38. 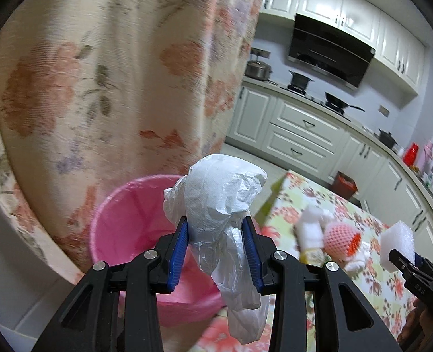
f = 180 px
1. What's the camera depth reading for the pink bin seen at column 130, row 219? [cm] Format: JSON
{"estimate_cm": 30.3}
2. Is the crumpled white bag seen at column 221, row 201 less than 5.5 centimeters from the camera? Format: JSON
{"estimate": false}
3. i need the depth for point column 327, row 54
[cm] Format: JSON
{"estimate_cm": 127.0}
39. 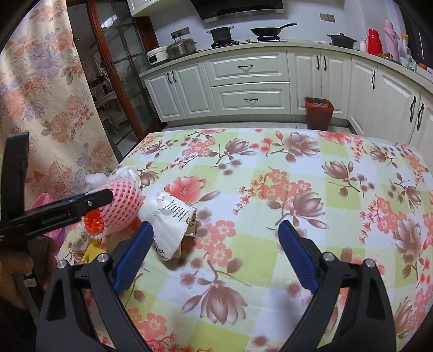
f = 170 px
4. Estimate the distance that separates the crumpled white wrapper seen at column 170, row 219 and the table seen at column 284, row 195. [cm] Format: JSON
{"estimate_cm": 15.2}
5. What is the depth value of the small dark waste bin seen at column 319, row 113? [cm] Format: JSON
{"estimate_cm": 106.7}
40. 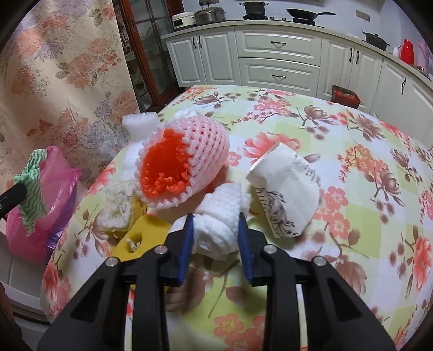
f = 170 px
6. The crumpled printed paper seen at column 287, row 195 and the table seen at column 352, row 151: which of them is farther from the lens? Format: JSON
{"estimate": "table"}
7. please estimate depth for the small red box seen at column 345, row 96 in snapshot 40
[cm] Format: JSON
{"estimate_cm": 88.6}
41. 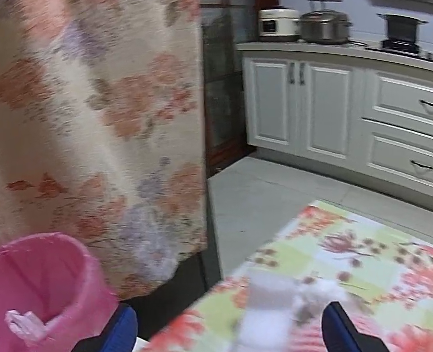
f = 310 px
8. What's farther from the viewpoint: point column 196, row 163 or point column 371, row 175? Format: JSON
{"estimate": "point column 371, row 175"}
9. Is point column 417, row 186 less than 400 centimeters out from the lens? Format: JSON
{"estimate": true}
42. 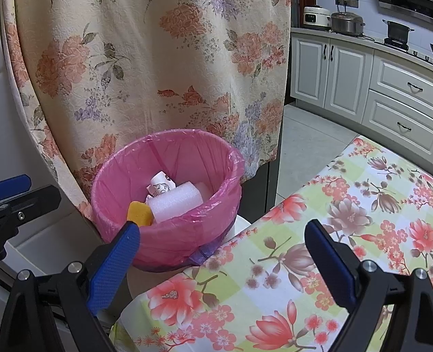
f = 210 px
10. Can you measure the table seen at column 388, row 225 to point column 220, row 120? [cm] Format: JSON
{"estimate_cm": 39.8}
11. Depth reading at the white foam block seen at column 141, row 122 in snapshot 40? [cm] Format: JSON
{"estimate_cm": 20.0}
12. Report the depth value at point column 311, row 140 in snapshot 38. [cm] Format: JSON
{"estimate_cm": 153.0}
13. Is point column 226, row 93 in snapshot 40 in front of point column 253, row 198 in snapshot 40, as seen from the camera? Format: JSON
{"estimate": false}
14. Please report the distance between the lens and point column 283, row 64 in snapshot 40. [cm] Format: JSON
{"estimate_cm": 110.5}
